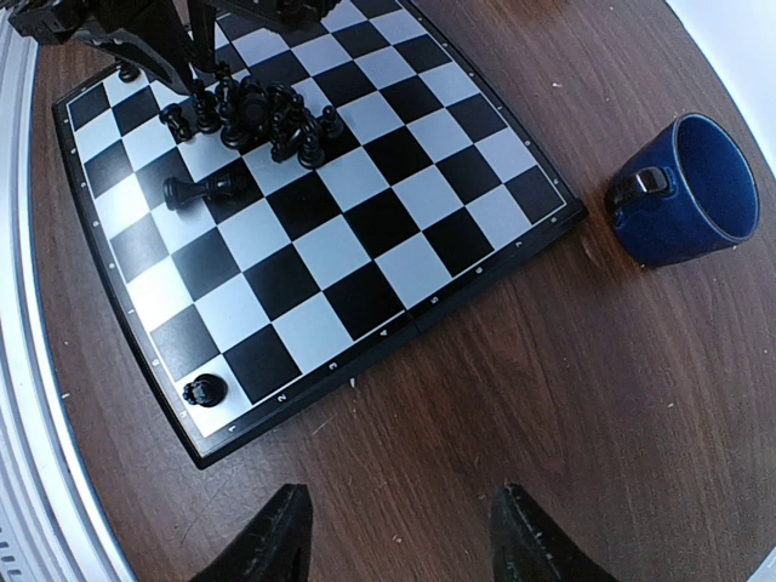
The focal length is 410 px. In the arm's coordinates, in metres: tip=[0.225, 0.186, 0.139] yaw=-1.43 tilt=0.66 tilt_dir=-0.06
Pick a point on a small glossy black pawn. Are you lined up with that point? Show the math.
Small glossy black pawn: pixel (206, 393)
Going straight down, the gripper lands at: (364, 440)
Offset right in the picture ≈ -0.082 m
Offset up in the picture ≈ 0.025 m
Picture right, in the arm's axes = (cos(yaw), sin(yaw)) = (cos(-1.43), sin(-1.43)) = (0.140, -0.990)
Picture up, in the arm's axes = (-sin(yaw), cos(yaw)) = (0.990, 0.140)
Move = offset right × picture right + offset up × picture up = -0.082 × (0.140, -0.990) + 0.025 × (0.990, 0.140) = (0.013, 0.085) m
New position = tip + move = (0.225, 0.186) + (0.013, 0.085) = (0.238, 0.271) m
Length of the move = √(0.013² + 0.085²) = 0.086 m
Lined up (within 0.02 m)? 0.086 ≥ 0.02, so no
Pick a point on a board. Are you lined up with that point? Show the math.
Board: pixel (281, 290)
Going straight down, the gripper lands at: (364, 440)
Offset right in the picture ≈ -0.044 m
Offset up in the picture ≈ 0.081 m
Picture right, in the arm's axes = (cos(yaw), sin(yaw)) = (cos(-1.43), sin(-1.43)) = (0.140, -0.990)
Picture up, in the arm's axes = (-sin(yaw), cos(yaw)) = (0.990, 0.140)
Move = offset right × picture right + offset up × picture up = -0.044 × (0.140, -0.990) + 0.081 × (0.990, 0.140) = (0.074, 0.055) m
New position = tip + move = (0.225, 0.186) + (0.074, 0.055) = (0.299, 0.241) m
Length of the move = √(0.074² + 0.055²) = 0.092 m
Lined up (within 0.02 m)? 0.092 ≥ 0.02, so no
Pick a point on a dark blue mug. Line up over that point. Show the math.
Dark blue mug: pixel (683, 203)
Going straight down, the gripper lands at: (364, 440)
Offset right in the picture ≈ 0.174 m
Offset up in the picture ≈ 0.122 m
Picture right, in the arm's axes = (cos(yaw), sin(yaw)) = (cos(-1.43), sin(-1.43)) = (0.140, -0.990)
Picture up, in the arm's axes = (-sin(yaw), cos(yaw)) = (0.990, 0.140)
Move = offset right × picture right + offset up × picture up = 0.174 × (0.140, -0.990) + 0.122 × (0.990, 0.140) = (0.145, -0.155) m
New position = tip + move = (0.225, 0.186) + (0.145, -0.155) = (0.370, 0.031) m
Length of the move = √(0.145² + (-0.155)²) = 0.212 m
Lined up before moving (within 0.02 m)? 0.212 ≥ 0.02, so no
